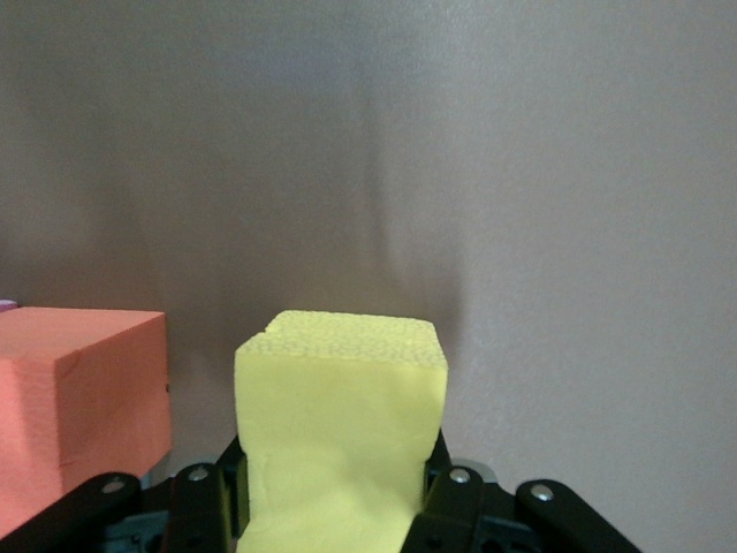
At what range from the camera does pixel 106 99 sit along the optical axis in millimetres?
167

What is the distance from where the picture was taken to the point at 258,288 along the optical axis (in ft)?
0.58

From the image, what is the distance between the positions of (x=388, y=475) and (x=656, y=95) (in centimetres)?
16.3

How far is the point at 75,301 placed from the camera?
17.8 cm

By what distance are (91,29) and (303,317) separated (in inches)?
5.21

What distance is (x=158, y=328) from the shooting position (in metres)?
0.17

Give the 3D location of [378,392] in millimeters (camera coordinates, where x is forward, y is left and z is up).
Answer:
(120, -2, -30)

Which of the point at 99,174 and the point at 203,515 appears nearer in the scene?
the point at 203,515

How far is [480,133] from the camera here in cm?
16.6

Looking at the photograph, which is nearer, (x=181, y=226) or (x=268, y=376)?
(x=268, y=376)

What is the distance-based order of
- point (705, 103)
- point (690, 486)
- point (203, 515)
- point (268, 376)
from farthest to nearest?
point (690, 486)
point (705, 103)
point (268, 376)
point (203, 515)

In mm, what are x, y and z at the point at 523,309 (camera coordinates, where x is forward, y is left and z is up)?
(175, -59, -11)

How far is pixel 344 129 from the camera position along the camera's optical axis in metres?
0.17

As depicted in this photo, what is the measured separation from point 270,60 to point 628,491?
0.22 meters

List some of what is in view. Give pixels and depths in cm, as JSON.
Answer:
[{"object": "yellow block", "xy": [342, 416], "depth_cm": 12.1}, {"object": "orange block", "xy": [75, 393], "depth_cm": 12.7}]

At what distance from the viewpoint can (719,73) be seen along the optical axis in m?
0.16

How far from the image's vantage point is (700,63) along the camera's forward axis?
161 millimetres

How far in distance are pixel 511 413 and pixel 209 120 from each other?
0.17 meters
